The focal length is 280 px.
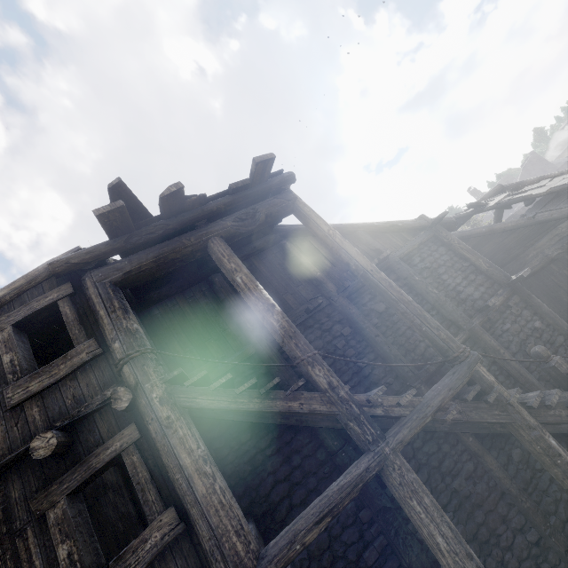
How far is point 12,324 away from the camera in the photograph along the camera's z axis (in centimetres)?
468

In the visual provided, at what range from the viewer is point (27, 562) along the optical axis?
132 inches

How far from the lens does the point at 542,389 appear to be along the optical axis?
7102 mm

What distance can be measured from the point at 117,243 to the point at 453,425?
8.08 metres

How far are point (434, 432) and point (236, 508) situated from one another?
16.1 ft

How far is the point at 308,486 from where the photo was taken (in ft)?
18.7

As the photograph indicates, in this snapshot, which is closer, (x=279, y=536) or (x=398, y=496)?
(x=279, y=536)

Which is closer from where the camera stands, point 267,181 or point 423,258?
point 267,181

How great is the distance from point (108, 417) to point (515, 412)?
6.45m

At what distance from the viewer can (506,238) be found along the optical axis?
37.1ft

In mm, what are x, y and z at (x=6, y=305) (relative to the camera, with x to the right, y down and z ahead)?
(-4765, 374, 4879)

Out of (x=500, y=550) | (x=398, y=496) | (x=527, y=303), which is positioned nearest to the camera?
(x=398, y=496)

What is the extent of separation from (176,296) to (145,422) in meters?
3.83

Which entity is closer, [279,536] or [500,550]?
[279,536]

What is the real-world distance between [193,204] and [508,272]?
41.9 feet

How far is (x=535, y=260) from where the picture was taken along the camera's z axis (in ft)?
35.1

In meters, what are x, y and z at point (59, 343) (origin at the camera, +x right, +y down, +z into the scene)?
(-5.09, 1.34, 6.45)

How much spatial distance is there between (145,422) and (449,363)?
521 cm

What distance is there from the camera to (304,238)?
9.03 meters

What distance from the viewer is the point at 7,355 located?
4449mm

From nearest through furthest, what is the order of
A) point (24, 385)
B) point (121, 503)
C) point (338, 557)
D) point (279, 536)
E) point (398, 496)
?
point (279, 536) → point (398, 496) → point (24, 385) → point (338, 557) → point (121, 503)

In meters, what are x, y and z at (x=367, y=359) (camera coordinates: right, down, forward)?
(2.12, 1.92, 7.18)

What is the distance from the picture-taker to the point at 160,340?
22.5 feet
